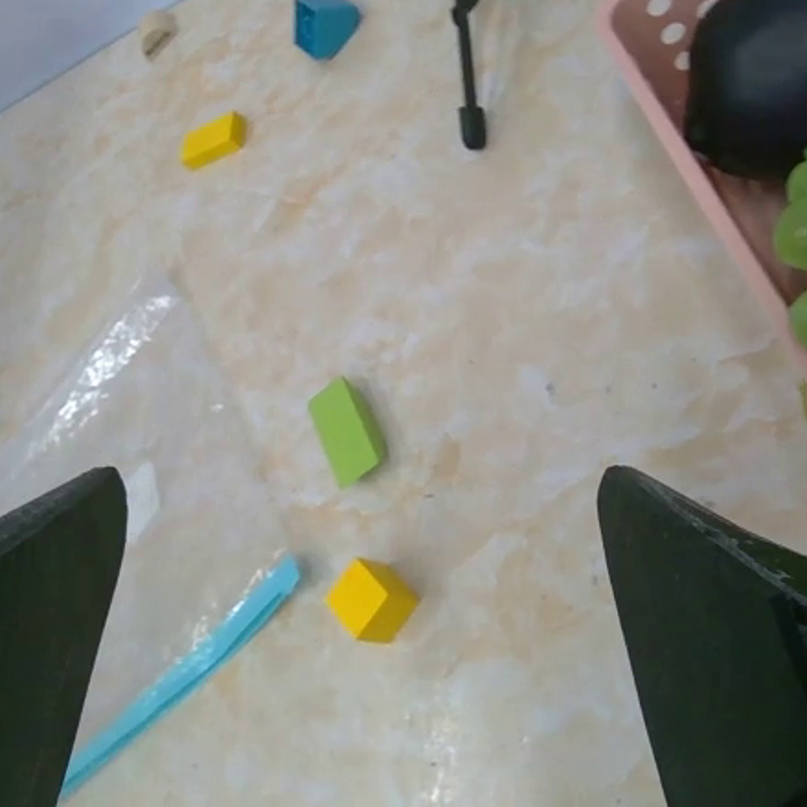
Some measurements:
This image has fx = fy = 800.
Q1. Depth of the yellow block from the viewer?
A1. 33.5 centimetres

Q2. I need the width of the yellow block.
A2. 3.5 centimetres

